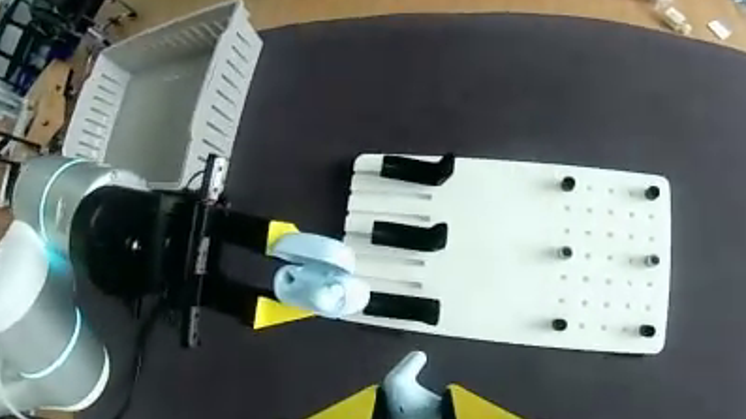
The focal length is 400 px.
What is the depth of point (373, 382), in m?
0.35
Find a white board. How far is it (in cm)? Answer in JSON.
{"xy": [500, 279], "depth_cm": 33.3}
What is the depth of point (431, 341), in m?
0.34
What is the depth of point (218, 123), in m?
0.39
